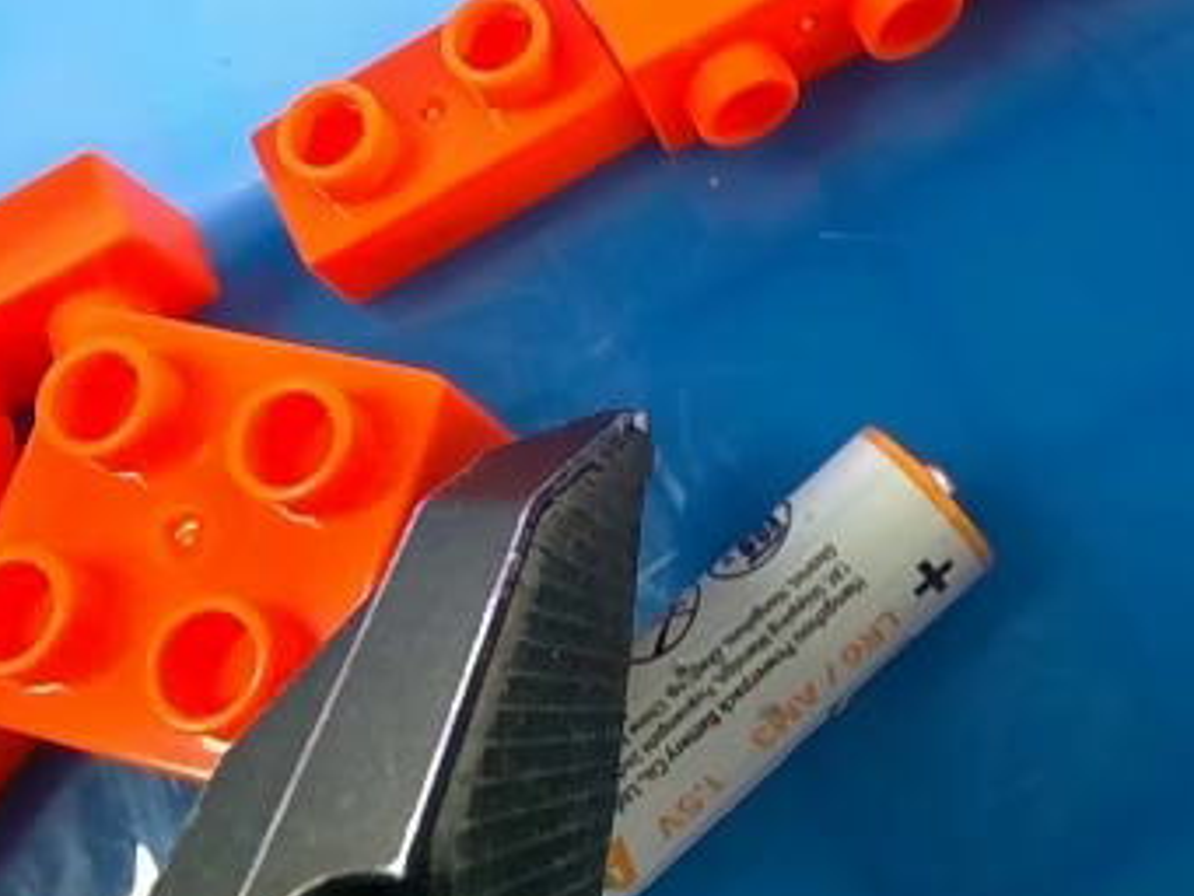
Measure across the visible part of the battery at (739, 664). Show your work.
Real span ≈ 1.4 cm
Edge pixels: (679, 600), (806, 736)
Span in the image = √((806 - 679)² + (736 - 600)²) = 186 px
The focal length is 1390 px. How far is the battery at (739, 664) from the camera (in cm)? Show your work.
Depth = focal length · real span / span in the image = 1390 · 1.4 / 186 = 10.5 cm
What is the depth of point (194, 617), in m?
0.097
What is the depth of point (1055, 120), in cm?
12.1
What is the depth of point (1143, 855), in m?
0.101
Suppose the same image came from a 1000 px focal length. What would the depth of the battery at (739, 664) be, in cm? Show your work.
Depth = focal length · real span / span in the image = 1000 · 1.4 / 186 = 7.5 cm
